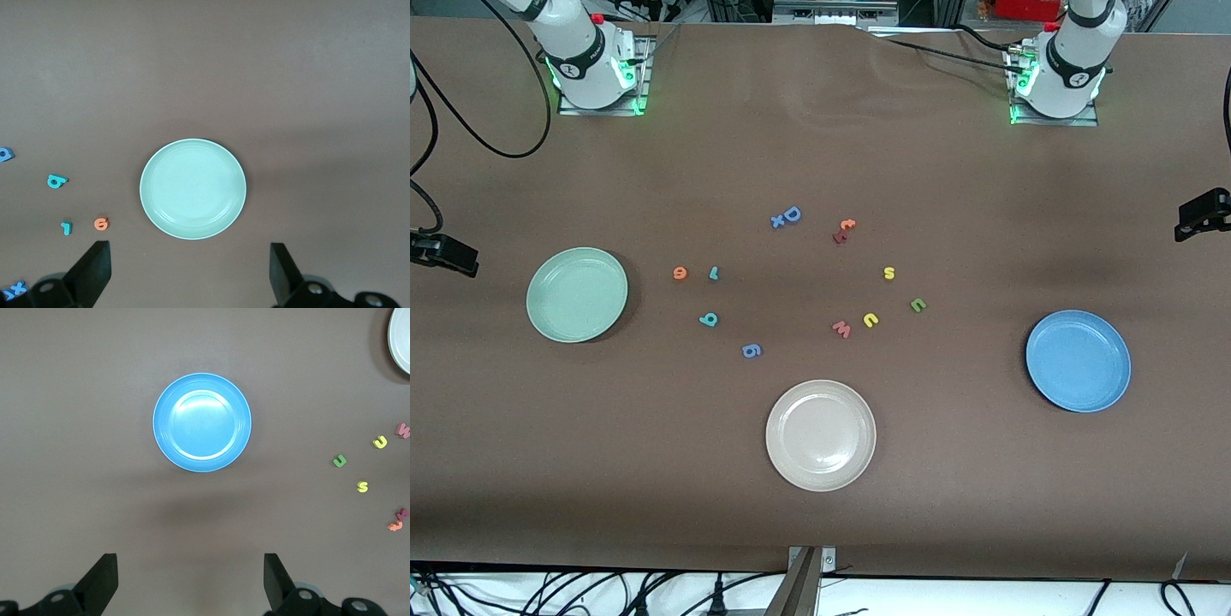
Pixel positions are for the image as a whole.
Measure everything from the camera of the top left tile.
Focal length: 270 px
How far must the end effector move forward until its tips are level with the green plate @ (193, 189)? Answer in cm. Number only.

36

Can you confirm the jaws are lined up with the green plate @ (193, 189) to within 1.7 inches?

No

